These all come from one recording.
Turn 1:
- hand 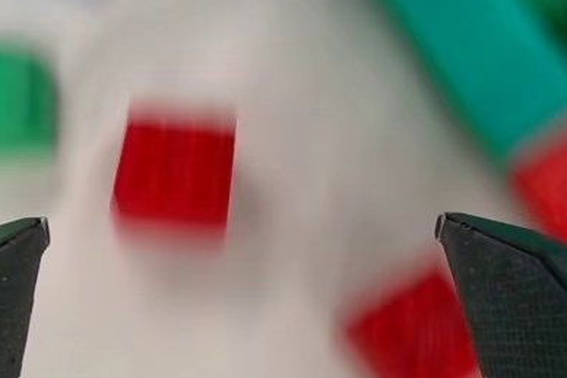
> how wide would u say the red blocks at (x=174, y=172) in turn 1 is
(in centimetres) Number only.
3.3
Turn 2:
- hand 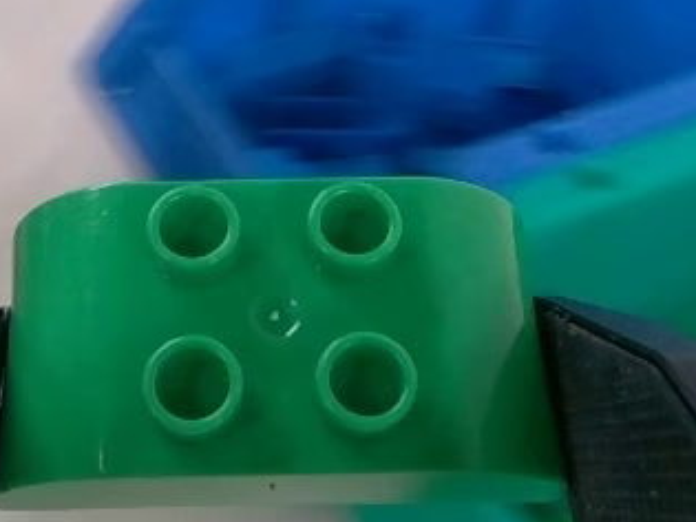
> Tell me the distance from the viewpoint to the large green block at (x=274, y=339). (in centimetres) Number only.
8.9
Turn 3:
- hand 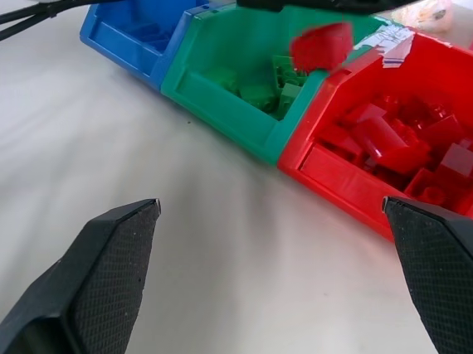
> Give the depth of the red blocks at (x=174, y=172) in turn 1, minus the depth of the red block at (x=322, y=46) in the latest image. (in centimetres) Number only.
-4.1
